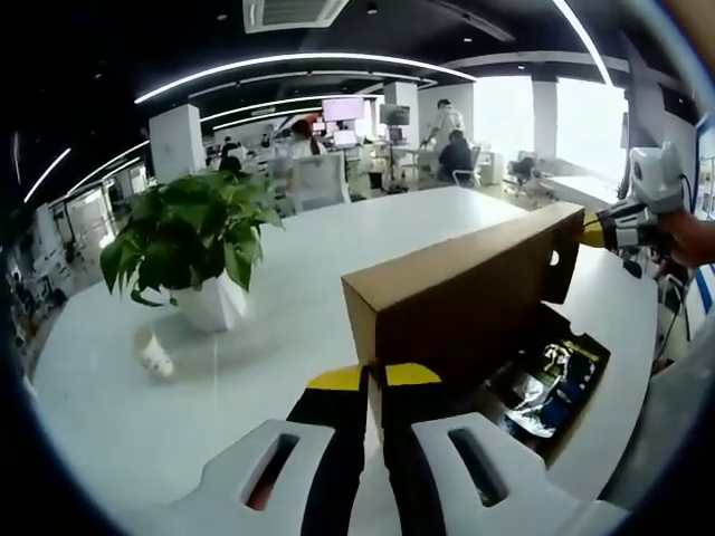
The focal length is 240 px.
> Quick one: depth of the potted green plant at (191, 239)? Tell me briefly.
1 foot, roughly.
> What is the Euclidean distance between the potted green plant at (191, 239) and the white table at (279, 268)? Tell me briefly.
They're about 1 foot apart.
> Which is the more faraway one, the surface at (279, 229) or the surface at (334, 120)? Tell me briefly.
The surface at (334, 120) is further.
